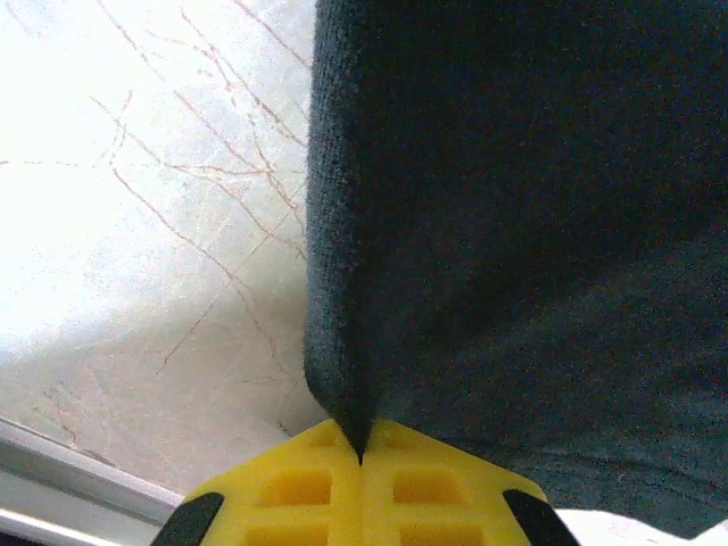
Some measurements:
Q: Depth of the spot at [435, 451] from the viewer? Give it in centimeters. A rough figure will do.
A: about 7 centimeters
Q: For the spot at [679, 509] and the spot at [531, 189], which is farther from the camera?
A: the spot at [679, 509]
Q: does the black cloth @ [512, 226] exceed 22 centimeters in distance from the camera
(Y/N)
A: N
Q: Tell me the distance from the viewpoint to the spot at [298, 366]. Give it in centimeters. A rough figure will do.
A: about 11 centimeters
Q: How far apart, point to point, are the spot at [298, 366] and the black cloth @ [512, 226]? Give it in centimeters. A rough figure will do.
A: about 6 centimeters
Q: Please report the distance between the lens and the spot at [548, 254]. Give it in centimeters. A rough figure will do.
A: about 9 centimeters
